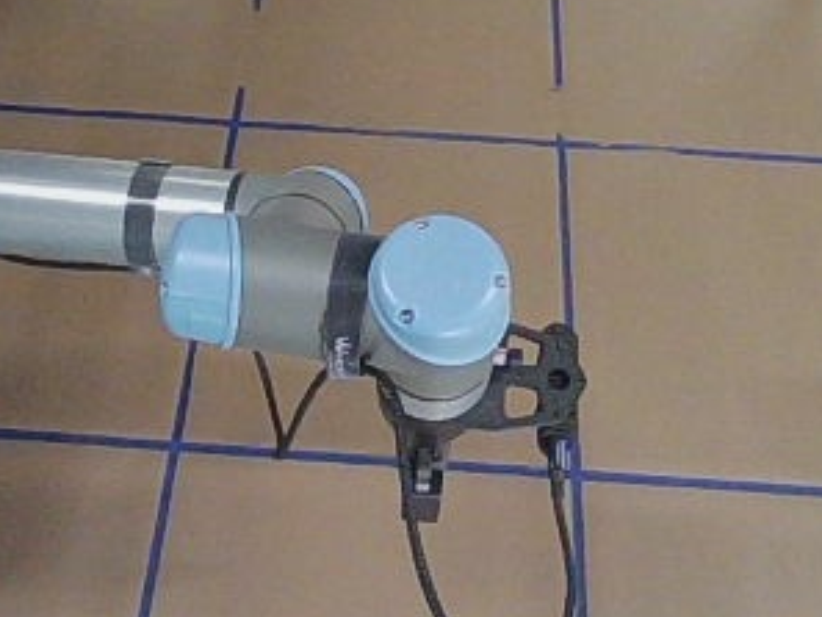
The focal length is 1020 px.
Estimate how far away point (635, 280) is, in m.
1.13
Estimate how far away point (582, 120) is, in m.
1.25
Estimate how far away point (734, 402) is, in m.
1.05
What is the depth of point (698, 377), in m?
1.07
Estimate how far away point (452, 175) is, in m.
1.21
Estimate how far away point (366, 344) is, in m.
0.56
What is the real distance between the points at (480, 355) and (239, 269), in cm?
13.9
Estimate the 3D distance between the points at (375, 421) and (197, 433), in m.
0.18
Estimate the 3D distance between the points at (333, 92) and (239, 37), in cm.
15.7
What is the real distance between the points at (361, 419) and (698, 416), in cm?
34.3
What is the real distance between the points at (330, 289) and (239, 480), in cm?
52.1
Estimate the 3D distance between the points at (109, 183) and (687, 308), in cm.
68.1
